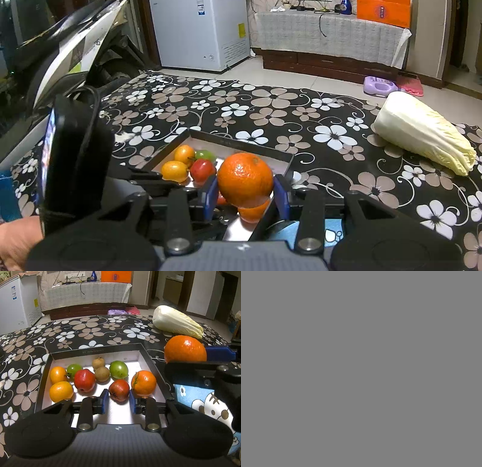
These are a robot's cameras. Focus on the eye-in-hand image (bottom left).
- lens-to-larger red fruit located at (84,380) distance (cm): 16
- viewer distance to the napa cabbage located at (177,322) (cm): 32
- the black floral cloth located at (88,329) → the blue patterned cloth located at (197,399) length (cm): 34
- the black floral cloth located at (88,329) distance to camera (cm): 34
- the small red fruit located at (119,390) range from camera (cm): 15
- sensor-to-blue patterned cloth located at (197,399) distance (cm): 18
